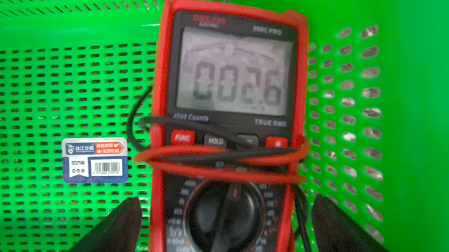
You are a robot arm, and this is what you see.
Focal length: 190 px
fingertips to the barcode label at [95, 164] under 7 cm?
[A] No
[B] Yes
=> A
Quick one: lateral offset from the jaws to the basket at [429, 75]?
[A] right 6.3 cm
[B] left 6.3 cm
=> A
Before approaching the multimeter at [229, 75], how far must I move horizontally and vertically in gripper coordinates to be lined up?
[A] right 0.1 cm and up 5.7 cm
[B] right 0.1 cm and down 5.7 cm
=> A
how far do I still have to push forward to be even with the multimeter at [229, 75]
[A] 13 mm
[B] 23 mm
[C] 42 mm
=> B
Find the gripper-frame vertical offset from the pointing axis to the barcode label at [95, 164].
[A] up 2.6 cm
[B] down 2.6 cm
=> B
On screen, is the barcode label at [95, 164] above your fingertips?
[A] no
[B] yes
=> B
